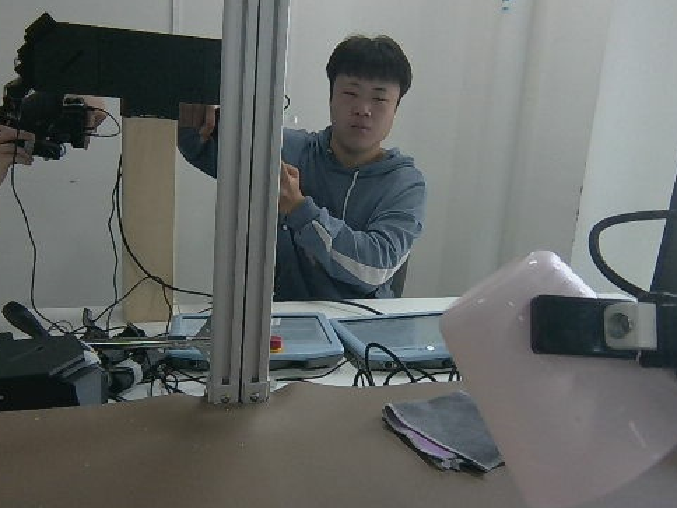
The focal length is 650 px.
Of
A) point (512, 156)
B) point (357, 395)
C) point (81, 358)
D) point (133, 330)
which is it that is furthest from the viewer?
point (512, 156)

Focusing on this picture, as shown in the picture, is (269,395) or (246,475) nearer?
(246,475)

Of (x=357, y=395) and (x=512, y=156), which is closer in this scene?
(x=357, y=395)

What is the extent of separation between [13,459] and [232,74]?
441 mm

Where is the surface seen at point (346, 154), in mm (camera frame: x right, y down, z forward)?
(17, -222, 1460)

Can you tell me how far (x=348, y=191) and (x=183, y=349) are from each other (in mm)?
627

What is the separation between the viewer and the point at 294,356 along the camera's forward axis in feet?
3.397

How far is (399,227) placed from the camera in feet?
4.736

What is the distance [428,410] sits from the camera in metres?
0.847

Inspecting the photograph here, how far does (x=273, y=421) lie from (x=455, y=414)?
238mm

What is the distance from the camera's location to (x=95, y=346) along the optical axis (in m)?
0.953

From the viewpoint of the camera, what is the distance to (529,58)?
8.088 ft

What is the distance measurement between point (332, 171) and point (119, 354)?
69.7 cm

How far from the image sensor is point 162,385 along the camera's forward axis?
3.052 ft

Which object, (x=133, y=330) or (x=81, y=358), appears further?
(x=133, y=330)

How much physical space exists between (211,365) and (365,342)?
18.25 inches

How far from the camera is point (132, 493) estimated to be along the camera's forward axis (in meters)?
0.607

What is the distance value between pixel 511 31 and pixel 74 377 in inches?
88.56

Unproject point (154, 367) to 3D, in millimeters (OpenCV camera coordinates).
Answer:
(-276, 170, 965)

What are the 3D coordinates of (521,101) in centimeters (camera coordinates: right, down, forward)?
(68.7, -57.5, 249.3)

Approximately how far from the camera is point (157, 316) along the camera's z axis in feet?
4.017

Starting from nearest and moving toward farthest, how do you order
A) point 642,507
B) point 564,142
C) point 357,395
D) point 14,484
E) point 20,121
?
point 14,484, point 642,507, point 357,395, point 20,121, point 564,142

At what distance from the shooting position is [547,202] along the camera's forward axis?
2.397m
